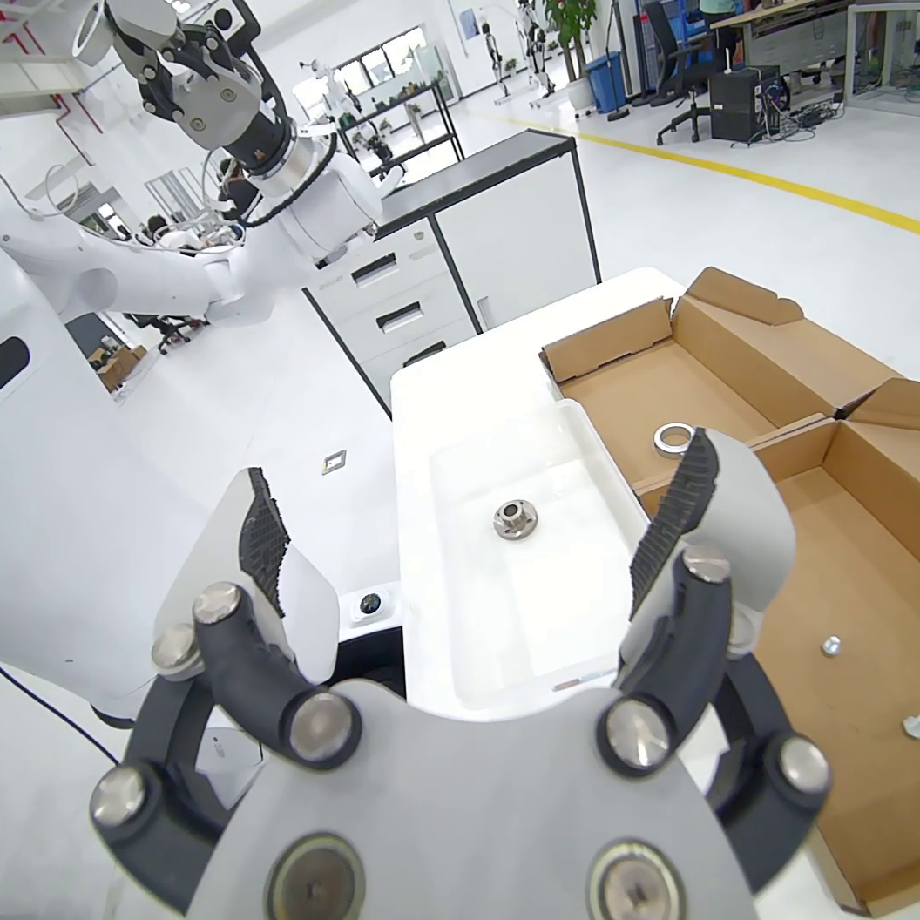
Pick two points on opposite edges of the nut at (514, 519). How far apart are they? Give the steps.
True size ~ 5.4 cm
Edge pixels: (496, 529), (535, 509)
Size in the image = sqrt((535 - 496)**2 + (529 - 509)**2) = 44 px
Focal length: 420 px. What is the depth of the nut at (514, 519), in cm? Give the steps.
Depth = focal length * true size / size in the image = 420 * 5.4 / 44 = 51.5 cm
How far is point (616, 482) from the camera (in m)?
0.40
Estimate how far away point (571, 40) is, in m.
4.75
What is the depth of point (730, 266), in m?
1.94
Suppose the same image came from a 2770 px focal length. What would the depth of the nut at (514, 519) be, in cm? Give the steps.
Depth = focal length * true size / size in the image = 2770 * 5.4 / 44 = 340.0 cm
